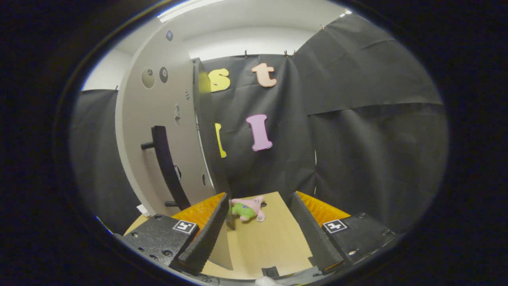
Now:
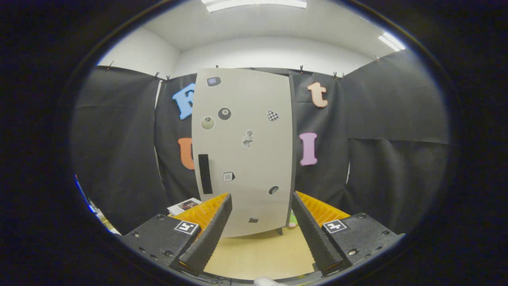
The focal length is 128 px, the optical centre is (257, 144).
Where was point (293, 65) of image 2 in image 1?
[239, 52]
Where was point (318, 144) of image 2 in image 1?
[270, 126]
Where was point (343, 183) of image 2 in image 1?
[312, 166]
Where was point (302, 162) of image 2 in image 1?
[254, 147]
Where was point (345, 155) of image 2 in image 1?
[306, 134]
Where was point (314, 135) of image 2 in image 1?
[264, 116]
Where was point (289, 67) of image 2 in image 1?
[235, 54]
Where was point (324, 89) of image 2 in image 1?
[271, 69]
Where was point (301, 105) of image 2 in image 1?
[246, 88]
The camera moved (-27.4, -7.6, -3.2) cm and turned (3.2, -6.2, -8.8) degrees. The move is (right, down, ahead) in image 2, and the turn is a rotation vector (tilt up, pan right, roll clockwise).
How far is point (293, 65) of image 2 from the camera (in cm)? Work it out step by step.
In image 1: (239, 52)
Lens distortion: too large to triangulate
Depth by eye ≈ 99.3 cm
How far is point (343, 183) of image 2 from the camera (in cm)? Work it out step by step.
In image 1: (312, 166)
Lens distortion: too large to triangulate
Depth by eye ≈ 89.9 cm
